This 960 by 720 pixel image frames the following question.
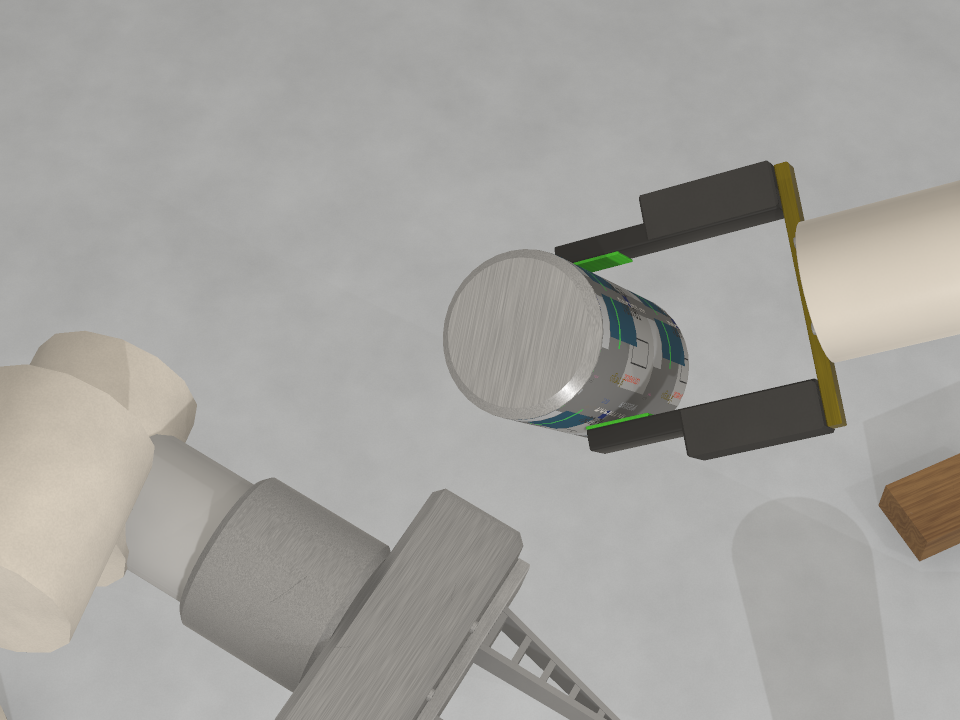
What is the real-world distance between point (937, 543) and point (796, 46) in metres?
0.42

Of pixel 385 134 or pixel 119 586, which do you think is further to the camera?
pixel 385 134

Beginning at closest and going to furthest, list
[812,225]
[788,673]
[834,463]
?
[812,225], [788,673], [834,463]

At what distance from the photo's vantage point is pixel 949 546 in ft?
3.25

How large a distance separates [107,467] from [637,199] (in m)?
0.59

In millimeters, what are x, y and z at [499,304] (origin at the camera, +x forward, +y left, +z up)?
(673, -7, 21)

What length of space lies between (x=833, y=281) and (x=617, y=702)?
35.3 cm

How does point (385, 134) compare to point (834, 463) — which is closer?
point (834, 463)

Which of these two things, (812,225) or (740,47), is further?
(740,47)

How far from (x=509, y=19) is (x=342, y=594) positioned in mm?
679

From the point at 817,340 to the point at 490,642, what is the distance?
0.17m

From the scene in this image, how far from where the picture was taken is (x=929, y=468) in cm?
100.0

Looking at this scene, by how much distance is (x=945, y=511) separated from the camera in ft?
3.22

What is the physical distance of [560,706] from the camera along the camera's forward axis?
0.69 meters

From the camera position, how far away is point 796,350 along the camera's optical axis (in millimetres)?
1076

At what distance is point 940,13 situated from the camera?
126.2 centimetres

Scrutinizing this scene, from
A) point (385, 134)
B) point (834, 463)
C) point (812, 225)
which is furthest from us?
point (385, 134)

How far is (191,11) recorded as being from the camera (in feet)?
4.11

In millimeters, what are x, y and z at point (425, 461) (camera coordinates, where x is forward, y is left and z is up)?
(1024, 32, -59)

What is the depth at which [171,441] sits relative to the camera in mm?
702

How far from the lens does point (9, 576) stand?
0.59 m

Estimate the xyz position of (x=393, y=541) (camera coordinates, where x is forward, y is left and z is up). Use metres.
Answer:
(0.991, 0.049, -0.103)

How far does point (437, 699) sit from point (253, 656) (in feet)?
0.24
